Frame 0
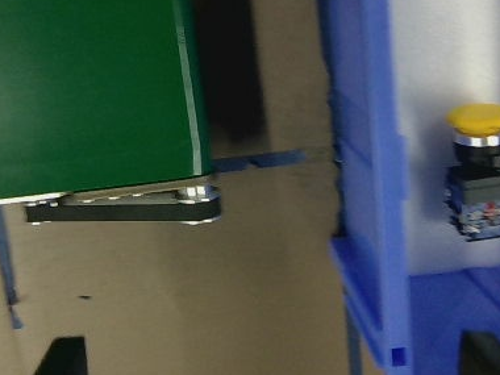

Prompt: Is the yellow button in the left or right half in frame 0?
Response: Right.

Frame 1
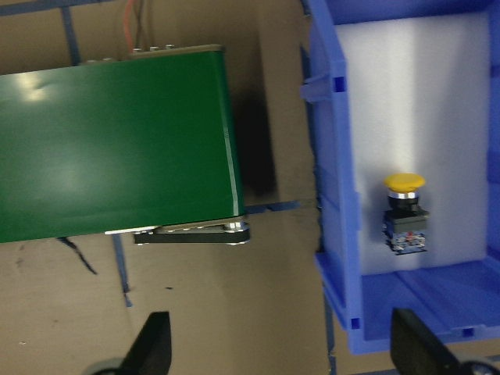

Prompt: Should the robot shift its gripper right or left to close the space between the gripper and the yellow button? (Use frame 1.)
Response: Right.

